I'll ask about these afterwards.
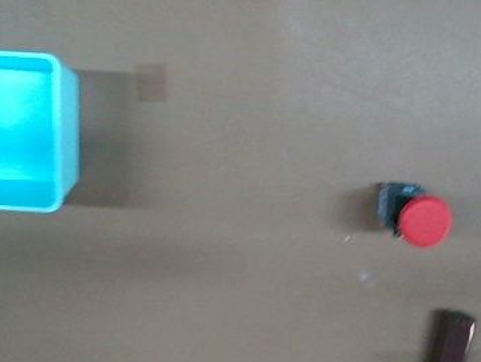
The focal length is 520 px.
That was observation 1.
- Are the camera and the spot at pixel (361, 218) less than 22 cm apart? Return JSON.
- {"answer": false}
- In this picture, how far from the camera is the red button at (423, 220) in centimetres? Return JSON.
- {"answer_cm": 39.0}
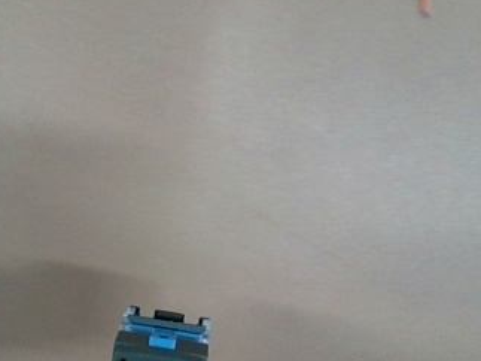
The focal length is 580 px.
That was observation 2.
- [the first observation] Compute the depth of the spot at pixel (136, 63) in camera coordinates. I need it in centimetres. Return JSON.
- {"answer_cm": 42.5}
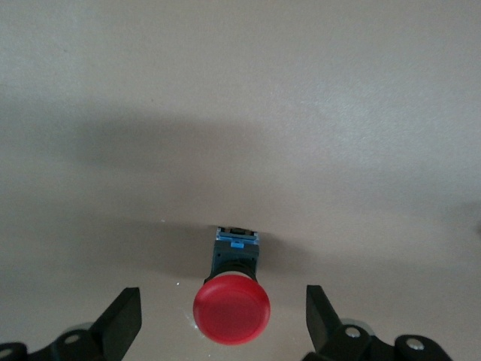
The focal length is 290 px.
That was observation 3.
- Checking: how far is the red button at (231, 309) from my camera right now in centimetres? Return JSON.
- {"answer_cm": 15.6}
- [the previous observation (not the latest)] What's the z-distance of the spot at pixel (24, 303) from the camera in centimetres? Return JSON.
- {"answer_cm": 26.8}
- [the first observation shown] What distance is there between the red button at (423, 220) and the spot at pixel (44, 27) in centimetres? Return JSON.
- {"answer_cm": 33.1}
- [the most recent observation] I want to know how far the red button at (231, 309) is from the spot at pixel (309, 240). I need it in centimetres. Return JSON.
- {"answer_cm": 8.3}
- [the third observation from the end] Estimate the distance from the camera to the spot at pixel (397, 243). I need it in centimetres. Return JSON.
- {"answer_cm": 45.7}
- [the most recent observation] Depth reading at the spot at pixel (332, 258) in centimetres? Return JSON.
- {"answer_cm": 21.7}
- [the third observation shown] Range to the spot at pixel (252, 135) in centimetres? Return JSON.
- {"answer_cm": 19.6}
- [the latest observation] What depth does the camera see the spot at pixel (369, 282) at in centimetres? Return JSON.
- {"answer_cm": 22.1}
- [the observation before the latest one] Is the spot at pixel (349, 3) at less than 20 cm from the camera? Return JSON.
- {"answer": false}
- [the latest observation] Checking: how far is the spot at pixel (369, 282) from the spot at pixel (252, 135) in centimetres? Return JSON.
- {"answer_cm": 14.3}
